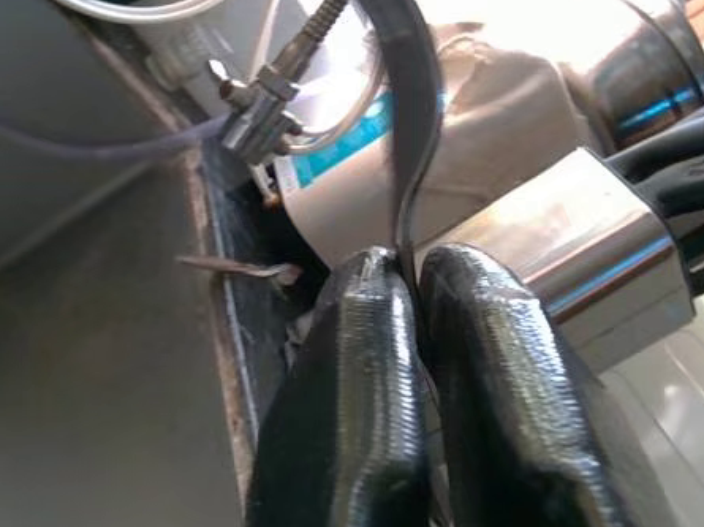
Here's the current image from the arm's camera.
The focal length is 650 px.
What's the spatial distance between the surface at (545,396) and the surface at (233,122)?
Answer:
12.6 inches
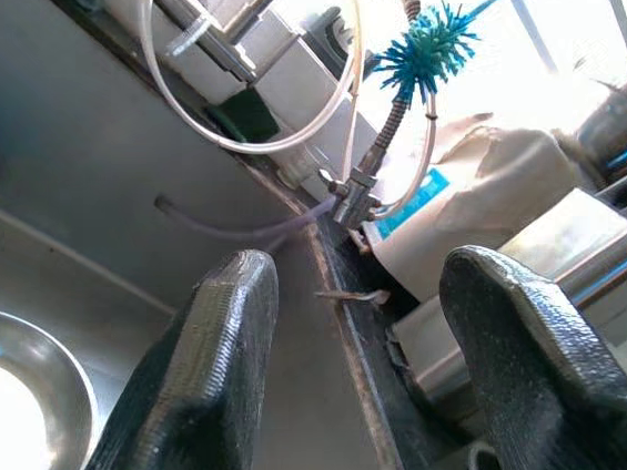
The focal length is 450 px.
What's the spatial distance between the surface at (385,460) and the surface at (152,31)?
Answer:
16.7 inches
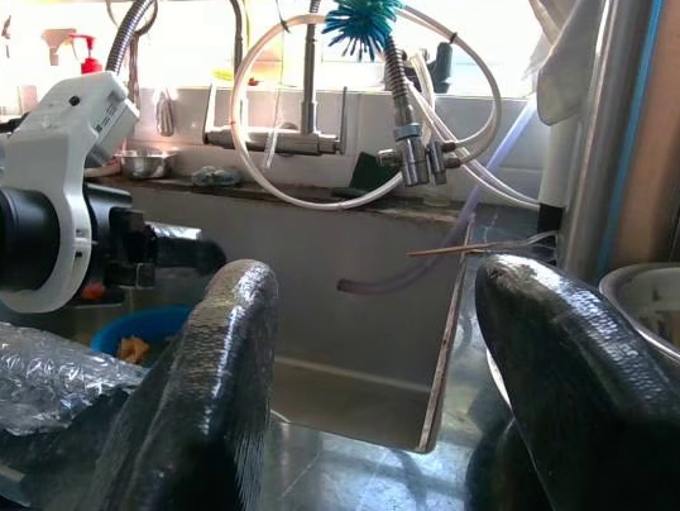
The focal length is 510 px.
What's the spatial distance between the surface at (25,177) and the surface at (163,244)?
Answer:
2.7 inches
